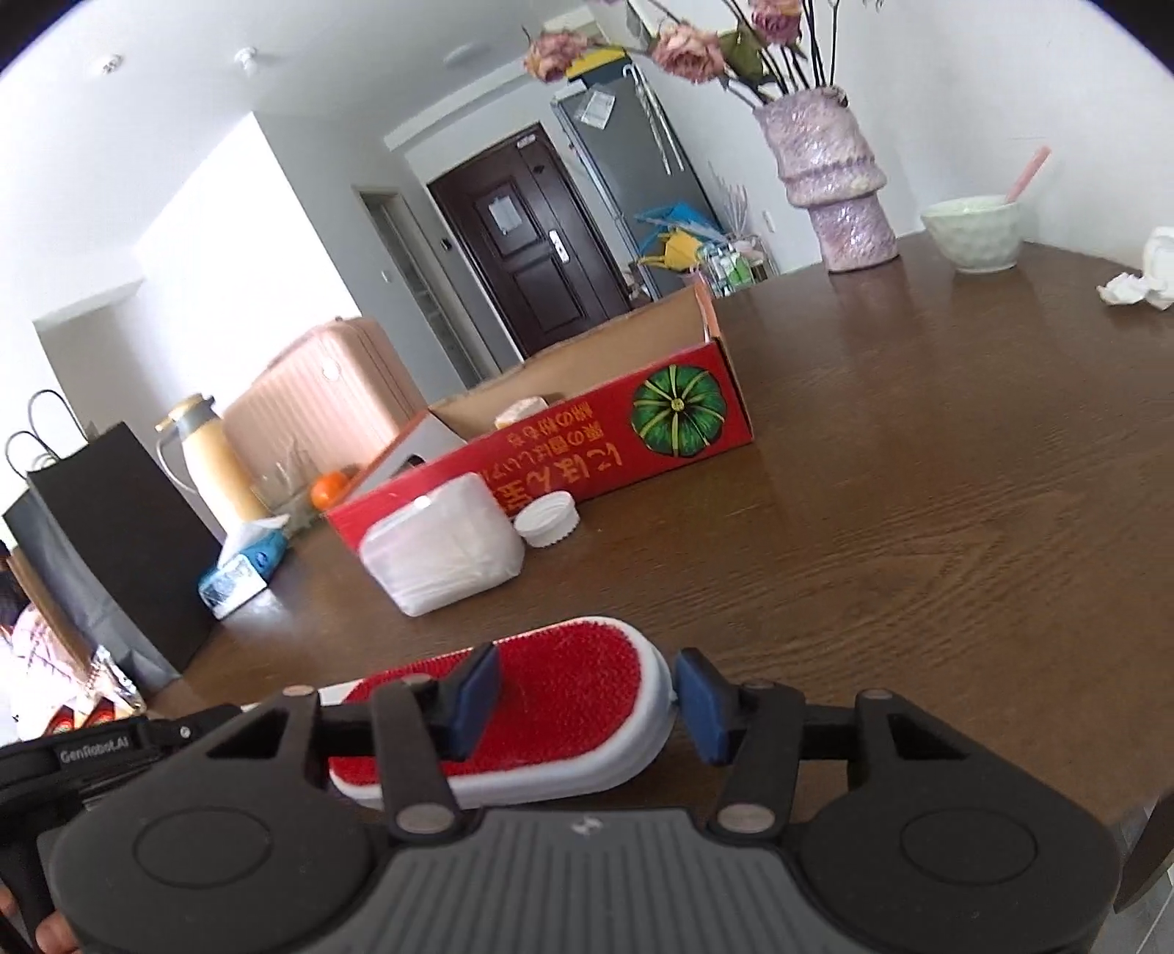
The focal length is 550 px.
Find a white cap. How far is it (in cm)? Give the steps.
Position in the image: (552, 514)
Endpoints: (522, 535), (574, 504)
Apparent size = √((574 - 522)² + (535 - 504)²) = 61 px
True size ≈ 3.7 cm
Depth = focal length × true size / apparent size = 550 × 3.7 / 61 = 33.4 cm
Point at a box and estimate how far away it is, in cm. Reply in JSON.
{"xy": [646, 398], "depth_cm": 31.3}
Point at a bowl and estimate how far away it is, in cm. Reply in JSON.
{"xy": [976, 233], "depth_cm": 35.2}
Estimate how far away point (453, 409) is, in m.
0.574
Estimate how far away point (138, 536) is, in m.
0.526
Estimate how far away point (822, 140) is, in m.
0.467
